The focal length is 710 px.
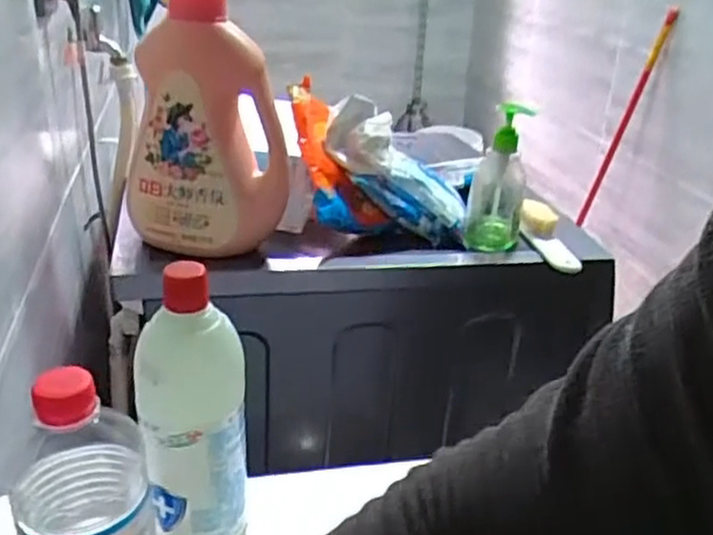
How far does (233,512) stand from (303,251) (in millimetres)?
400

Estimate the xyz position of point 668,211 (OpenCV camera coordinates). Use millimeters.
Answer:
(772, -138, 1759)

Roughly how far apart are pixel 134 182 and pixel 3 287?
227mm

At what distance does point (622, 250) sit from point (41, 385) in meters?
1.716

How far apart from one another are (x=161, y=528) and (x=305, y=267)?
382 millimetres

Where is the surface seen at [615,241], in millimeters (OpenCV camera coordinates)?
(665, -68, 1831)

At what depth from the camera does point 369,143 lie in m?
0.804

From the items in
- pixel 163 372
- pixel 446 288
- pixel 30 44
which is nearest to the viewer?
pixel 163 372

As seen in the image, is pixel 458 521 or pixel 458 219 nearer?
pixel 458 521

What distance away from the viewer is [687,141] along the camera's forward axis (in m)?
1.643

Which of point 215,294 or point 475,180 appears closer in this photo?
point 215,294

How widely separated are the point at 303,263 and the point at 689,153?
122.5 cm

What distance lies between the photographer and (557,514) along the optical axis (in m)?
0.264

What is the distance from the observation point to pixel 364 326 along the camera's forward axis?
2.721 ft

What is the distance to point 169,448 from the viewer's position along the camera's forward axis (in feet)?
1.365

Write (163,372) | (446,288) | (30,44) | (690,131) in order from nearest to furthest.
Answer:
1. (163,372)
2. (30,44)
3. (446,288)
4. (690,131)

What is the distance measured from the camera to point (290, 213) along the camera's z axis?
0.830m

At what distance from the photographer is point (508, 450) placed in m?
0.285

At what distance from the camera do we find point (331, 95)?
2264 millimetres

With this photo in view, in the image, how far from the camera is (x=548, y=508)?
0.875ft

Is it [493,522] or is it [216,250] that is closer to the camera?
[493,522]

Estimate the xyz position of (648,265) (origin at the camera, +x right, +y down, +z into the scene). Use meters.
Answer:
(0.756, -0.006, 1.842)

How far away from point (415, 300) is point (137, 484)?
46.1 cm
